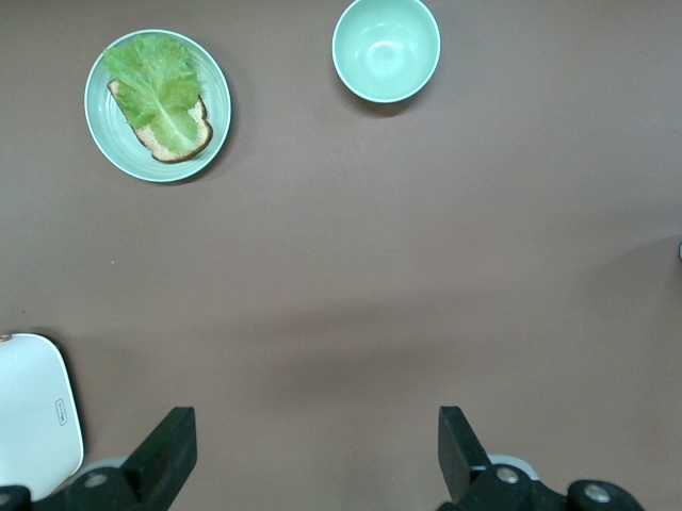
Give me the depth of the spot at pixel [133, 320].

~61.9 centimeters

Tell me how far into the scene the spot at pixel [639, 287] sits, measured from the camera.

~59.9 centimeters

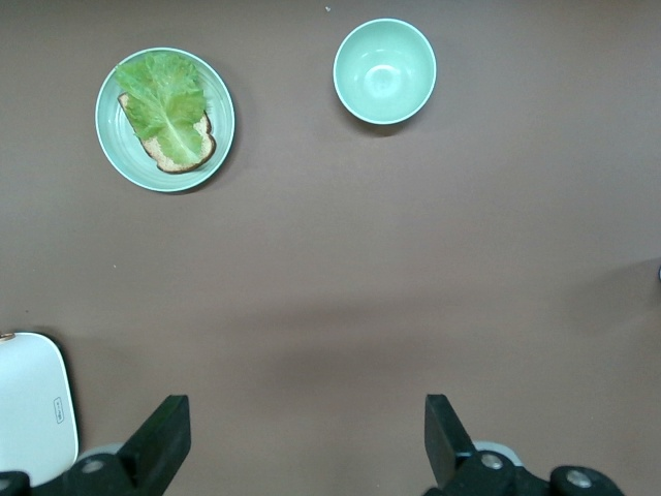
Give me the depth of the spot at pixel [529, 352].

~61.4 centimeters

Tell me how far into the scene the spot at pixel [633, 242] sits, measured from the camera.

~59.3 centimeters

